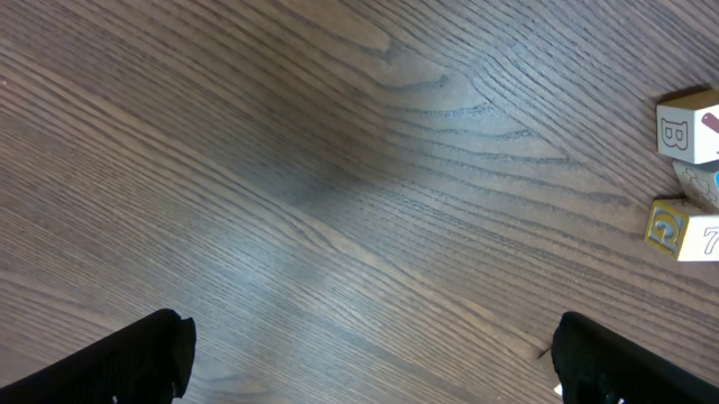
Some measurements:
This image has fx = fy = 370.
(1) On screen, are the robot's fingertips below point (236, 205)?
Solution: Yes.
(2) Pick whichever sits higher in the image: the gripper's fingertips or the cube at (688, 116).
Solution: In the image, the cube at (688, 116) appears higher than the gripper's fingertips.
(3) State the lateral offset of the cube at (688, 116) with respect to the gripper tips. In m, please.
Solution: About 0.175m right.
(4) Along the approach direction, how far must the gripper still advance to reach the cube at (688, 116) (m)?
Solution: I'd say 0.123m.
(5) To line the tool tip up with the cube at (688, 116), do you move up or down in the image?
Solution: Up, toward the cube at (688, 116).
